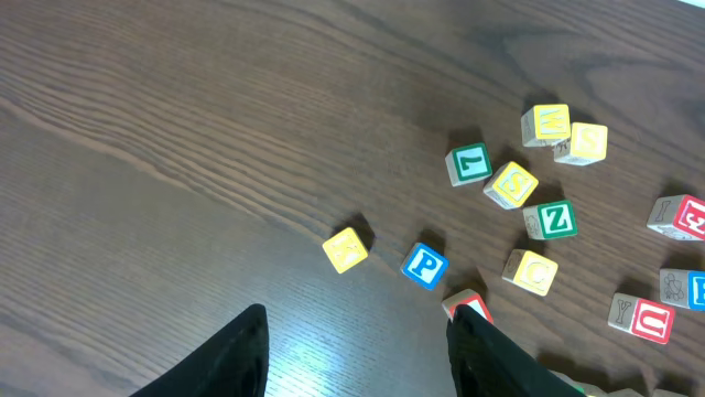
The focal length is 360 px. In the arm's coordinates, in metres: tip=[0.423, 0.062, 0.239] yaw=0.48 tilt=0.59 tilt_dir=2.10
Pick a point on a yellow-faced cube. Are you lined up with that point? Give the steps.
Yellow-faced cube: pixel (346, 251)
Going straight down, the gripper lands at: (363, 268)
Gap right in the image ≈ -0.015 m
Gap up in the image ≈ 0.015 m
Image right, in the arm's axes = (cos(yaw), sin(yaw)) = (cos(0.48), sin(0.48)) = (0.887, 0.462)
Image up, in the arm's axes = (-sin(yaw), cos(yaw)) = (-0.462, 0.887)
Move = gap right × image right + gap up × image up = -0.015 × (0.887, 0.462) + 0.015 × (-0.462, 0.887) = (-0.020, 0.006) m
Target = tip + move = (0.423, 0.062) + (-0.020, 0.006) = (0.403, 0.068) m
Distance to move = √((-0.020)² + 0.006²) = 0.021 m
Lined up (within 0.02 m)? 0.021 ≥ 0.02, so no
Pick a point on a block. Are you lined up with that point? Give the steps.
Block: pixel (512, 183)
Going straight down, the gripper lands at: (363, 268)
Gap right in the image ≈ 0.130 m
Gap up in the image ≈ 0.074 m
Image right, in the arm's axes = (cos(yaw), sin(yaw)) = (cos(0.48), sin(0.48)) = (0.887, 0.462)
Image up, in the arm's axes = (-sin(yaw), cos(yaw)) = (-0.462, 0.887)
Move = gap right × image right + gap up × image up = 0.130 × (0.887, 0.462) + 0.074 × (-0.462, 0.887) = (0.081, 0.126) m
Target = tip + move = (0.423, 0.062) + (0.081, 0.126) = (0.504, 0.188) m
Distance to move = √(0.081² + 0.126²) = 0.150 m
Lined up (within 0.02 m)? 0.150 ≥ 0.02, so no
